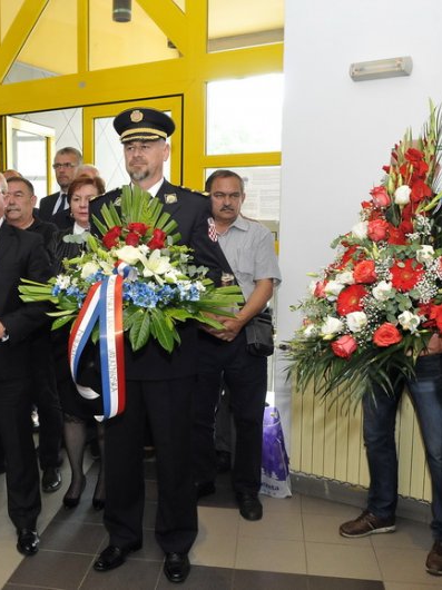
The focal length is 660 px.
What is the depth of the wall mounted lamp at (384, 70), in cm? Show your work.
Edges: (348, 72), (412, 65)
True size ≈ 31.9 cm
Apparent size = √((412 - 348)² + (72 - 65)²) = 64 px
Depth = focal length · true size / apparent size = 660 · 31.9 / 64 = 329.0 cm
